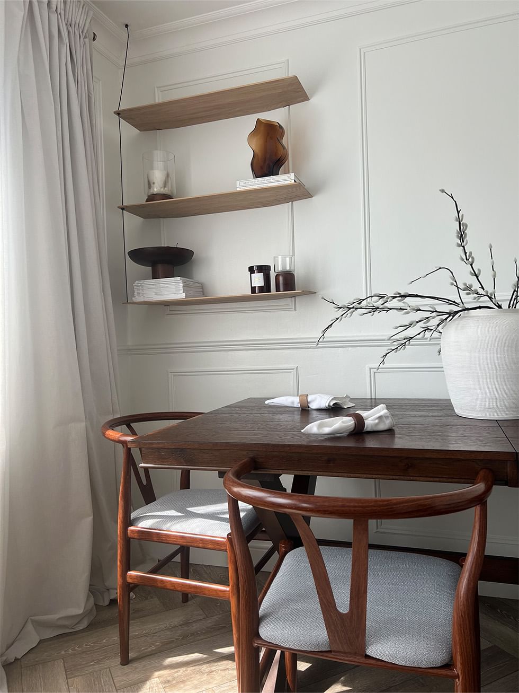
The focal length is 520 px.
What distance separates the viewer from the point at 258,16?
2.49m

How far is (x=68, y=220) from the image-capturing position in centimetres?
220

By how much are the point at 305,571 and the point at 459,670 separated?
395mm

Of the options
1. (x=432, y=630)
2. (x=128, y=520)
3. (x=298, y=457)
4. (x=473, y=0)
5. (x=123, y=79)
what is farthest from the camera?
(x=123, y=79)

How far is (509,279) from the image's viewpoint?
7.01 feet

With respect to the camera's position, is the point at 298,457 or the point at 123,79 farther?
the point at 123,79

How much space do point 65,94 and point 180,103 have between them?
498mm

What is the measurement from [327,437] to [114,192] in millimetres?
1902

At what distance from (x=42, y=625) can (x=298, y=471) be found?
1375mm

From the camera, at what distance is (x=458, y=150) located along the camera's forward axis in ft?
7.22

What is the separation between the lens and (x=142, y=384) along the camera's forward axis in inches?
107

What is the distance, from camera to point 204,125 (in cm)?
262

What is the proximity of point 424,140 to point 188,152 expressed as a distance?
117cm

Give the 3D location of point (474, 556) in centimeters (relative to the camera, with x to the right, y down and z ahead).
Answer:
(41, 40, 99)

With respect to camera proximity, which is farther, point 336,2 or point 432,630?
point 336,2

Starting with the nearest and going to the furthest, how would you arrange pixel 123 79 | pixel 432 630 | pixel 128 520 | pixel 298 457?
pixel 432 630 → pixel 298 457 → pixel 128 520 → pixel 123 79

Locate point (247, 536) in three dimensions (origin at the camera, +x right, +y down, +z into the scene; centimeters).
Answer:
(-4, 64, 174)

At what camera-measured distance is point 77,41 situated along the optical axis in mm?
2305

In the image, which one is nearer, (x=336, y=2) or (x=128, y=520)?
(x=128, y=520)

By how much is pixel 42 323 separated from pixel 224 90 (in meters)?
1.27

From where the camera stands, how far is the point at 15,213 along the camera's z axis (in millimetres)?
1917

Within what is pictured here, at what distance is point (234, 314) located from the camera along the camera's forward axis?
2561 millimetres

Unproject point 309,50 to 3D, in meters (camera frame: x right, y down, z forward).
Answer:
(0.24, -1.39, 2.42)
